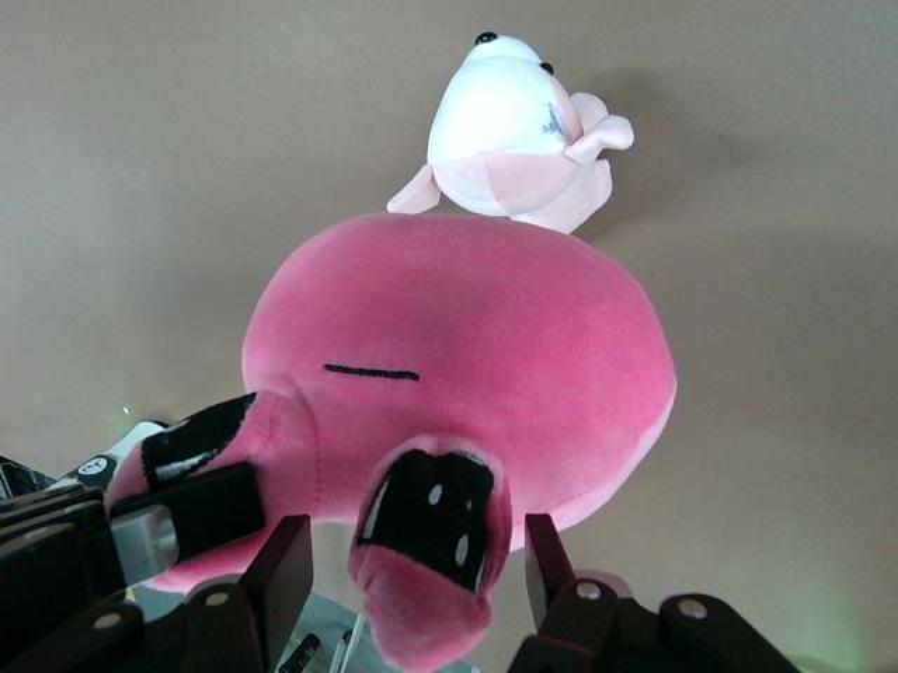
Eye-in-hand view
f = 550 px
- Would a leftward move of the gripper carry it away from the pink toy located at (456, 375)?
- yes
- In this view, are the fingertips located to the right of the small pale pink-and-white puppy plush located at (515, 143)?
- no
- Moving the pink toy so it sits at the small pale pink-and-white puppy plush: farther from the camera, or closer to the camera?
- farther
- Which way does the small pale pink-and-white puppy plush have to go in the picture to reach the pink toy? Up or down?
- down
